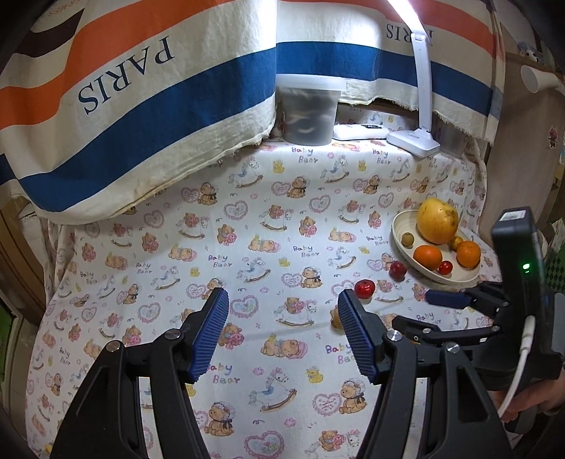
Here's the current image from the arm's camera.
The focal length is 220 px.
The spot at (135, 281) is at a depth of 273 millimetres.
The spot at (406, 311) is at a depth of 237 millimetres.
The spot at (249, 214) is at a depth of 327 millimetres.
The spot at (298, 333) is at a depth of 225 millimetres.
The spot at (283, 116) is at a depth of 283 millimetres.
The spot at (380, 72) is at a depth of 299 millimetres.
